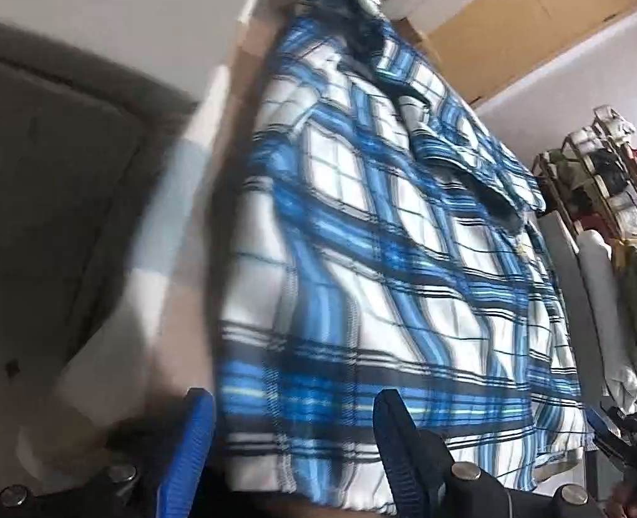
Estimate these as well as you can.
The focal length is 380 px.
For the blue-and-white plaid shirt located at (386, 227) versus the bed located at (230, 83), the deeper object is the blue-and-white plaid shirt.
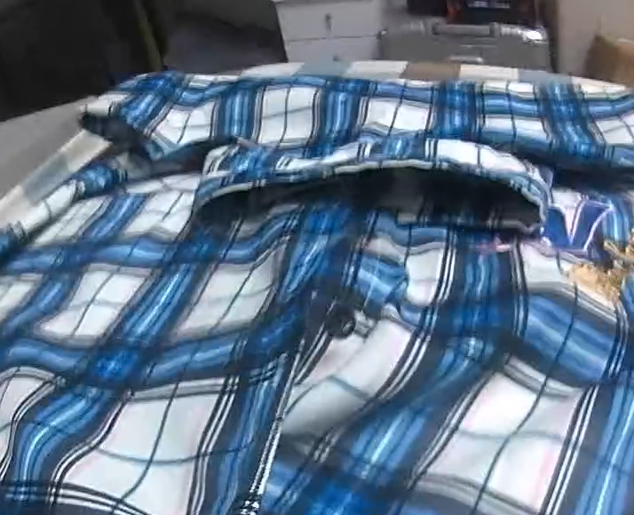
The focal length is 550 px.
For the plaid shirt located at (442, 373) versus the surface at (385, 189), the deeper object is the surface at (385, 189).
